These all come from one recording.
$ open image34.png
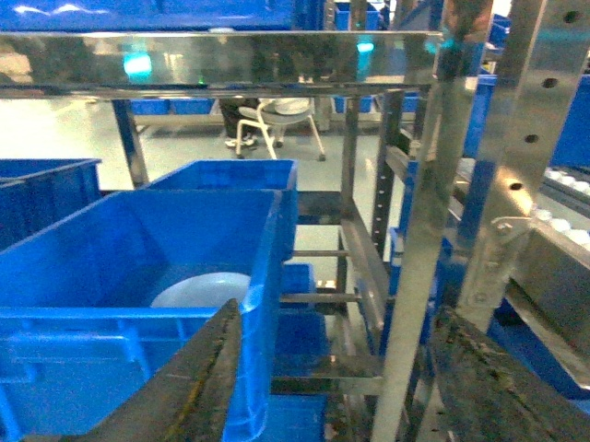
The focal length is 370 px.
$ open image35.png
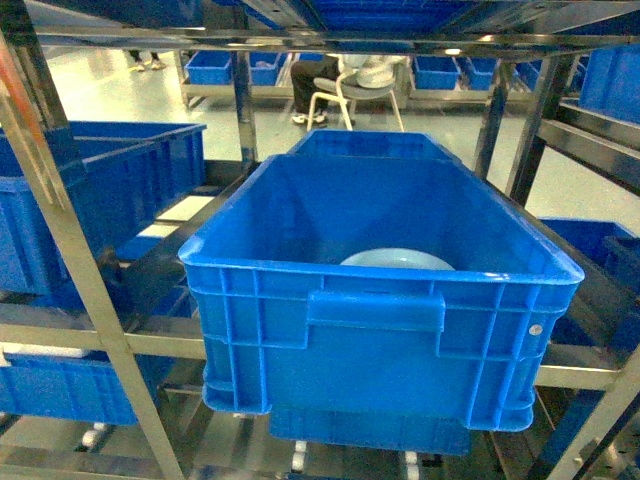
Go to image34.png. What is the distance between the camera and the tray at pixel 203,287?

67.2 cm

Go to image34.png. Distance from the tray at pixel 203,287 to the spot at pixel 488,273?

46.8 cm

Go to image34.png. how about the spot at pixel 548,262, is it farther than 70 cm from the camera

no

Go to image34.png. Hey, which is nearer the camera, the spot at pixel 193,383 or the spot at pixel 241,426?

the spot at pixel 193,383

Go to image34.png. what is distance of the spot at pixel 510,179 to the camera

36.8 cm

